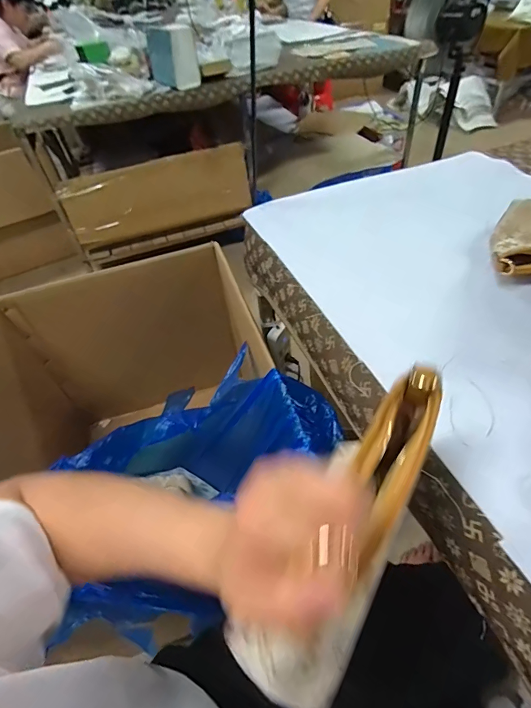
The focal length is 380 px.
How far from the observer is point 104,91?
1467mm

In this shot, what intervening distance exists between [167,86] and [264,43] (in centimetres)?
41.5

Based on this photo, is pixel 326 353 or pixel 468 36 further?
pixel 468 36

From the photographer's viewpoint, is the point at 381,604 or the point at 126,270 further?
the point at 126,270

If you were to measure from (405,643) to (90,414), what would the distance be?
1190 millimetres

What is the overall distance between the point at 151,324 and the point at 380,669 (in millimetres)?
1109

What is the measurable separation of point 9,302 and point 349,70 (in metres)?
1.585

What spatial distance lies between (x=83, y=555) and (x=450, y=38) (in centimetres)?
244.3

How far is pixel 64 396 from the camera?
1226mm

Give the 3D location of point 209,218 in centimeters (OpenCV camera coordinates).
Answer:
(-26.7, -64.3, 181.8)

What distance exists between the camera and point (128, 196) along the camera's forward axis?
5.453 ft

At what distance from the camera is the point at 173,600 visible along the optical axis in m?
0.565

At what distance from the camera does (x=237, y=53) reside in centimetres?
153.9

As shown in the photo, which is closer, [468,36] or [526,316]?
[526,316]

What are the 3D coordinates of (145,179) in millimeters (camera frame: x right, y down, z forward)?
(-521, -759, 1660)

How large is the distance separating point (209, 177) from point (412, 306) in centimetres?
145.2

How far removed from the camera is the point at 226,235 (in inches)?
73.82

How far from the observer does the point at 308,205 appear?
2.618 ft

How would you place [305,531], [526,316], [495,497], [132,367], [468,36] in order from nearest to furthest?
[305,531] → [495,497] → [526,316] → [132,367] → [468,36]

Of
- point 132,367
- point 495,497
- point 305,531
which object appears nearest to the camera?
point 305,531

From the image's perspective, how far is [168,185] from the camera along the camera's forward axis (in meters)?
1.711

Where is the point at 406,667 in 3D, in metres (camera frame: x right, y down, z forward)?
(0.137, 0.304, 0.371)

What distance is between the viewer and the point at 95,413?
4.331 ft
